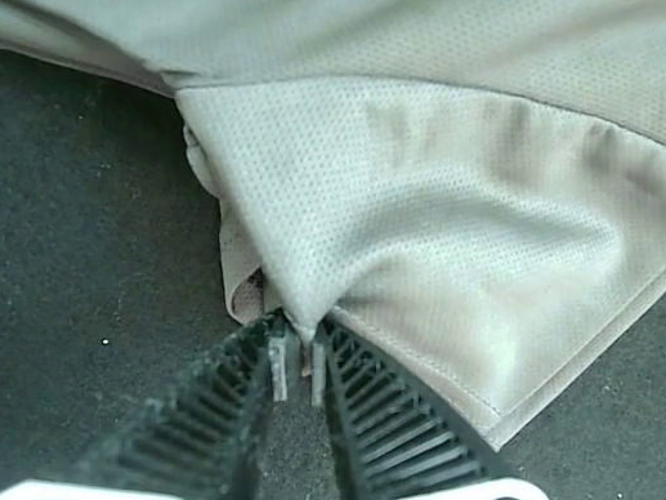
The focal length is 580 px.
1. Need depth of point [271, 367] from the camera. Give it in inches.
Somewhere near 5.0in.
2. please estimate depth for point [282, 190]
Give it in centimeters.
Depth: 13.6cm.
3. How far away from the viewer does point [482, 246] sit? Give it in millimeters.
That's 153mm.
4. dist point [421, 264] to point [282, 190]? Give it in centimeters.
roughly 4.1cm
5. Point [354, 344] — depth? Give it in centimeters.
I'd say 12.9cm.
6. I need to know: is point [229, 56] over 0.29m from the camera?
no
